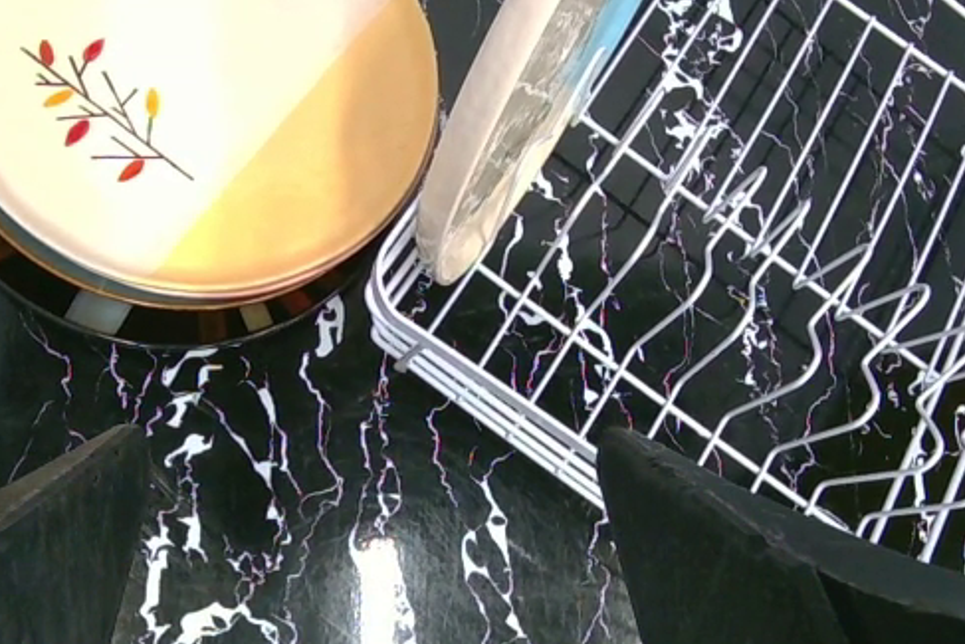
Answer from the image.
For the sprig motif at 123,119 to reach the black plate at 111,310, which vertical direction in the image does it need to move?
down
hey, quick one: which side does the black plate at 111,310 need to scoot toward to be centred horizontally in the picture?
right
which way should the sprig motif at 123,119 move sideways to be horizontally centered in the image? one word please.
right
